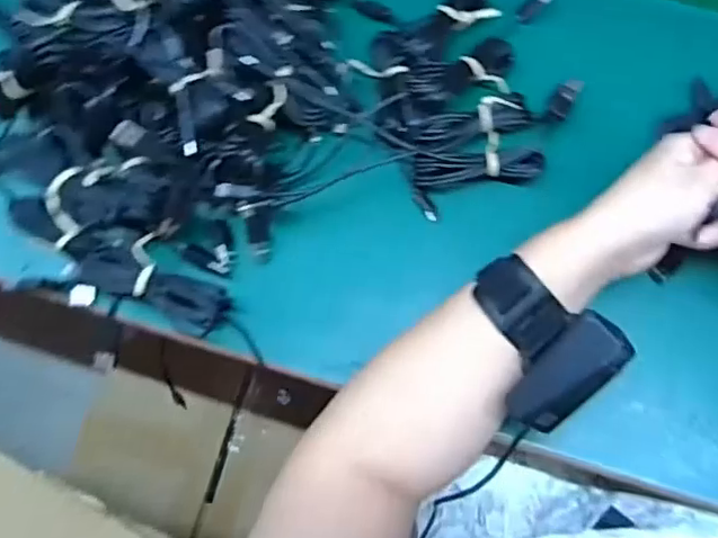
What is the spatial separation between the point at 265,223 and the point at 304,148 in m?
0.06

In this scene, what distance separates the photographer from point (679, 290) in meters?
0.41

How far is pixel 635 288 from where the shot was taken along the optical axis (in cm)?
41.9

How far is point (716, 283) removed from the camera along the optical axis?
1.346ft

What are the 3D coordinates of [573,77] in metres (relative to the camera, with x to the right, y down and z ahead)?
(0.164, -0.146, 0.466)

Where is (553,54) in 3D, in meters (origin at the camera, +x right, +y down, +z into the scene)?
(0.150, -0.165, 0.470)

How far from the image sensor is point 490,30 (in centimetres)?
47.1

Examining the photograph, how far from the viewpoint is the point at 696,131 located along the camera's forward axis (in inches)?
13.54

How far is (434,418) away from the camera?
1.191 ft

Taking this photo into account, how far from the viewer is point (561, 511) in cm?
46.9

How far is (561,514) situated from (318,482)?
0.666ft

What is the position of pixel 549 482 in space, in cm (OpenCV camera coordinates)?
(14.2, 15.1, 49.2)

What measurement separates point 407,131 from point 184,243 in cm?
16.5

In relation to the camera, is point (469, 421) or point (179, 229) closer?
point (469, 421)

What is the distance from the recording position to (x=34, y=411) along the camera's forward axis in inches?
51.04

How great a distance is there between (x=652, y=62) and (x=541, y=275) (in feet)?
0.70

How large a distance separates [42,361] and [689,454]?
1.13m

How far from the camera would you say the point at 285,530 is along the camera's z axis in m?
0.35

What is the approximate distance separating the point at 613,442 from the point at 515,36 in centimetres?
29.6
